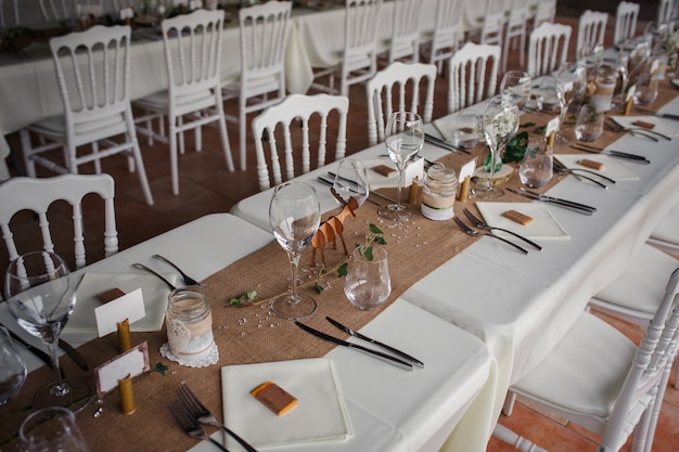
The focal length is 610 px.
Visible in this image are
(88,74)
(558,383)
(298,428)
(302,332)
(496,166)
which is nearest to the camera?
(298,428)

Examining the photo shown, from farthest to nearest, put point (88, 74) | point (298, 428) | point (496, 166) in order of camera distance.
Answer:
point (88, 74), point (496, 166), point (298, 428)

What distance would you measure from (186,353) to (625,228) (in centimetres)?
115

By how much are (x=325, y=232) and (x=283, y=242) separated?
0.15m

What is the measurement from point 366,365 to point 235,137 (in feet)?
10.4

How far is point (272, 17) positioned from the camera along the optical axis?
3535 millimetres

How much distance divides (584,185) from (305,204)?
3.21 ft

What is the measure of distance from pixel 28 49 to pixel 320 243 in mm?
2382

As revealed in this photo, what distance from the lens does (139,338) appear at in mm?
1112

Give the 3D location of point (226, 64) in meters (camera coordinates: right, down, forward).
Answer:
(-0.65, -0.92, 3.51)

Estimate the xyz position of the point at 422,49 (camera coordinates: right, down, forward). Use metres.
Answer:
(0.69, -1.47, 5.11)

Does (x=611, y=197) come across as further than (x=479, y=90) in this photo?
No

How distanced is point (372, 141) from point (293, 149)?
1548 millimetres

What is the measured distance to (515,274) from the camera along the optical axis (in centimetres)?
133

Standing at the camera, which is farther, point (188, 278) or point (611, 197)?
point (611, 197)

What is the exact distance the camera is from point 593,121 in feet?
6.92

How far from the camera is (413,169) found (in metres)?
1.65

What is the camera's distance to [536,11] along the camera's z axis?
570cm

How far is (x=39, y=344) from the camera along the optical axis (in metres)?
1.10

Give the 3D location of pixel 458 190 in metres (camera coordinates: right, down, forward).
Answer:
(0.33, -0.10, 1.69)

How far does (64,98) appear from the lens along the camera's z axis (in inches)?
104

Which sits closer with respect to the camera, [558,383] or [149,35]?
[558,383]

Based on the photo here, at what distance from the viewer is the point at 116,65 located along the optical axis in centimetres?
275
